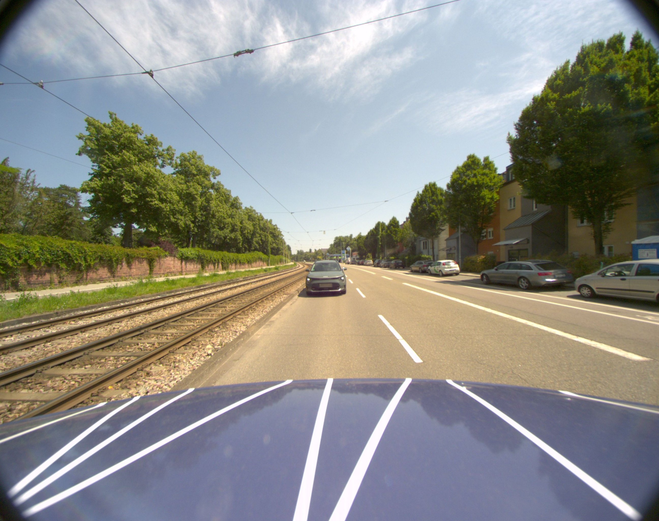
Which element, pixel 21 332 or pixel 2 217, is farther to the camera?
pixel 2 217

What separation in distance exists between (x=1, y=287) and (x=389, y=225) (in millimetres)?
52391

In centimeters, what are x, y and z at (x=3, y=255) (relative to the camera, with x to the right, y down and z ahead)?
(-1459, -35, 1032)

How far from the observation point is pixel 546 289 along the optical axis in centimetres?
1231

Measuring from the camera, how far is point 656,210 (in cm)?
1276

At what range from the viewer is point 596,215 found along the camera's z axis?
43.8ft

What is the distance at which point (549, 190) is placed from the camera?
1335 cm

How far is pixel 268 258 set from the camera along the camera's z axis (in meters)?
60.6

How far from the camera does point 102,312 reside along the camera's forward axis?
8.14 metres

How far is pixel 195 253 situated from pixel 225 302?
20188mm

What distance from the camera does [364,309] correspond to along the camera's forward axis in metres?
7.74

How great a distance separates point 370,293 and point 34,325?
36.4ft

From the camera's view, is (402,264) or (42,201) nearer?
(42,201)

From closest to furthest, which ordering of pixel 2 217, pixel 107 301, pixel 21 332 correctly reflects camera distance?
pixel 21 332 < pixel 107 301 < pixel 2 217

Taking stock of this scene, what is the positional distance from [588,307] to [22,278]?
24.2 m

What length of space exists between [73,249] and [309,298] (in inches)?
564

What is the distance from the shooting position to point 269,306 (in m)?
8.67

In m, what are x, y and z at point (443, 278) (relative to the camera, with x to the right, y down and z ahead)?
(10.33, 1.39, 21.17)

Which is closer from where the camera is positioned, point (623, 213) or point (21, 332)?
point (21, 332)

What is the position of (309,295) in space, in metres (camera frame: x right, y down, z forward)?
(-0.96, 1.42, 10.16)

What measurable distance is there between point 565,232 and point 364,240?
5409 centimetres

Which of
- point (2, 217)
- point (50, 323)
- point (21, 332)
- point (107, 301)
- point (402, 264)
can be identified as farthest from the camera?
point (402, 264)

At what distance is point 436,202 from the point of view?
109 ft
